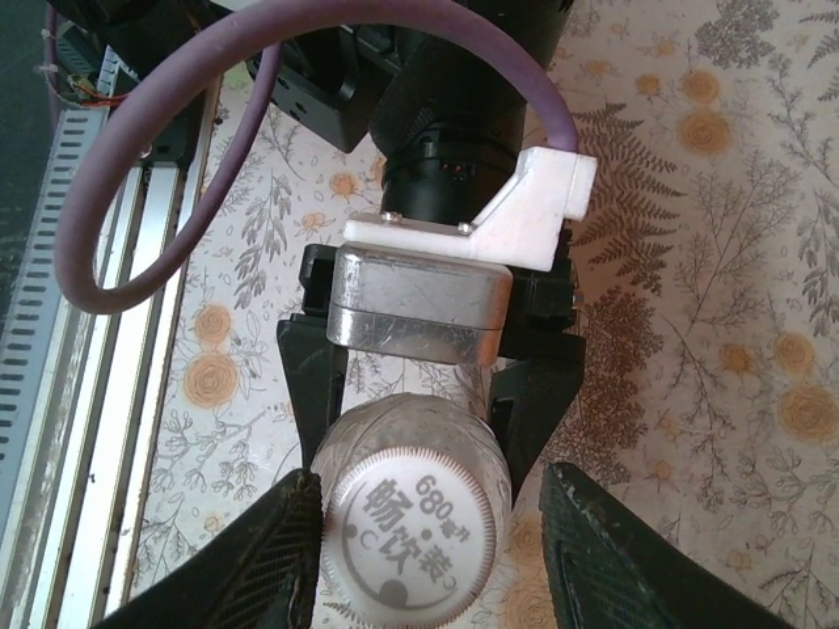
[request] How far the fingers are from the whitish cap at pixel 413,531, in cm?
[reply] 0.9
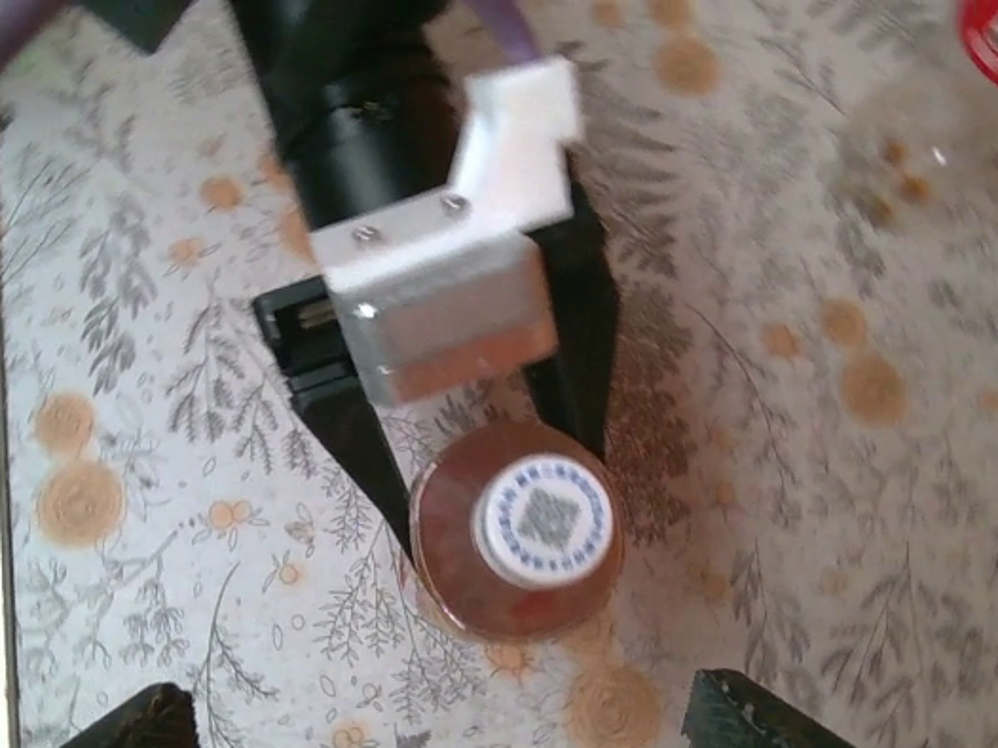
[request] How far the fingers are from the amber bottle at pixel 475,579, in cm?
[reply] 10.1
